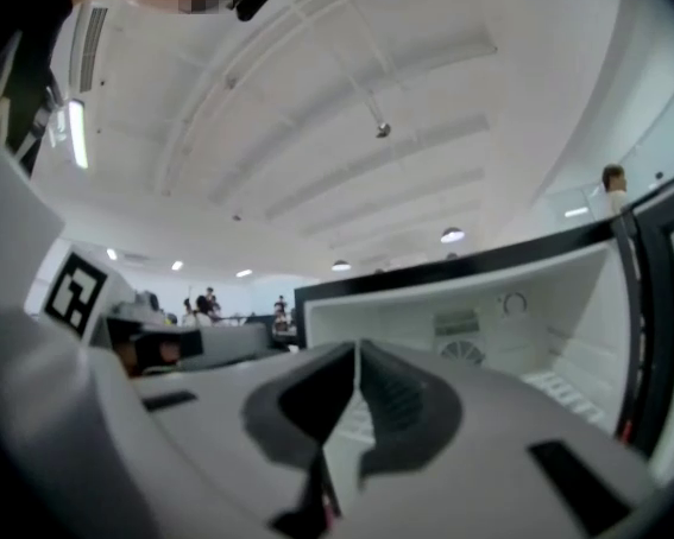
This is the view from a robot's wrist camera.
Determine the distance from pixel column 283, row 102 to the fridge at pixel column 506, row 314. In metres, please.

2.93 metres.

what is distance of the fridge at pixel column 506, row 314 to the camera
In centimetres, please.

25 centimetres.

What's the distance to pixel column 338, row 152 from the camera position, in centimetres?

259 centimetres.

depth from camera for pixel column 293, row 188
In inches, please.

127 inches.

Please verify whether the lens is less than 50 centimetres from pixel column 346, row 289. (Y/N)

Y.

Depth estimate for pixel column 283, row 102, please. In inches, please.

70 inches.

